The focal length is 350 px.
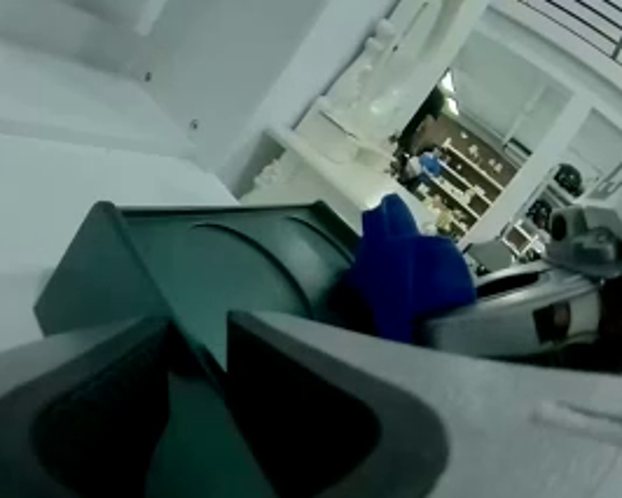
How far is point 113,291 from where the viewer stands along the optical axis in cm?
12.7

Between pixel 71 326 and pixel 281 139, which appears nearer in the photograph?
pixel 71 326

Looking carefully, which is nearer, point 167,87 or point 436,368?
point 436,368

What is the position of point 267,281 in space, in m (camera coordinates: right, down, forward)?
(-0.022, 0.018, 0.194)

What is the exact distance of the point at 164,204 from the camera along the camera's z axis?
1.006ft

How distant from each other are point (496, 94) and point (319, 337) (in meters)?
4.690

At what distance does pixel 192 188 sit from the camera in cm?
36.5

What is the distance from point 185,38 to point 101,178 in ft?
0.896

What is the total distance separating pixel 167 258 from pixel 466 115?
484.8cm

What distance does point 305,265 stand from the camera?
0.788 ft

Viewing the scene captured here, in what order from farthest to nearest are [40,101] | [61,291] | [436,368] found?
[40,101] > [61,291] > [436,368]

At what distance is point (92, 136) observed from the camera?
0.268 m

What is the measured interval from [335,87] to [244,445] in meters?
1.043

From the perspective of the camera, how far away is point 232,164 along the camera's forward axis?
953mm

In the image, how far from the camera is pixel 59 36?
1.003ft

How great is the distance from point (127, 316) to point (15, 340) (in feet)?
0.227

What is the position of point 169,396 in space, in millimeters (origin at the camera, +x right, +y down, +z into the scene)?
(-47, 55, 122)

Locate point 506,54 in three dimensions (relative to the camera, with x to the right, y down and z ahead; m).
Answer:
(2.247, -1.895, 3.455)

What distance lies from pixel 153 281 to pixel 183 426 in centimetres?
5.4

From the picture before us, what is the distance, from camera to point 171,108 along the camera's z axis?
1.387ft

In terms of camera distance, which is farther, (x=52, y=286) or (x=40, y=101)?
(x=40, y=101)

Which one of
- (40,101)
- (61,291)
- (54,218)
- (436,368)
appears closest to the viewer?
(436,368)

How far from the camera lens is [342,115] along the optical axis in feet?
3.440
